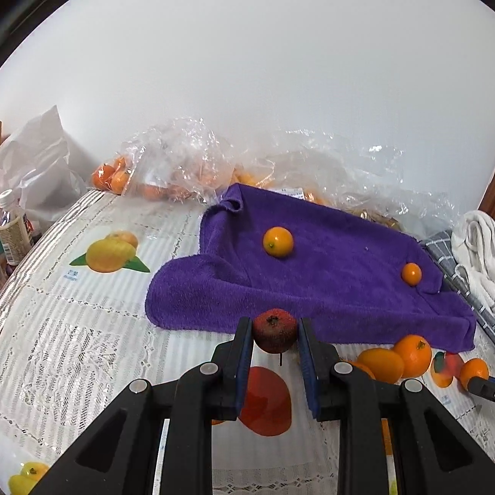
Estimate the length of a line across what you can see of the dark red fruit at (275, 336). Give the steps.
Physical size ≈ 2.3 cm
Opposite edges: (275, 308), (275, 353)
Size in pixels = 353 − 308 = 45 px
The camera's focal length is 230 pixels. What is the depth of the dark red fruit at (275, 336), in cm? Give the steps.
Depth = focal length × physical size / size in pixels = 230 × 2.3 / 45 = 11.8 cm
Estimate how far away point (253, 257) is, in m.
0.245
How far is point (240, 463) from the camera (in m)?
0.099
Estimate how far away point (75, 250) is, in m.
0.177
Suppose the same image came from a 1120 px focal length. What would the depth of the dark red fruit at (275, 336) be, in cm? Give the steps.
Depth = focal length × physical size / size in pixels = 1120 × 2.3 / 45 = 57.2 cm
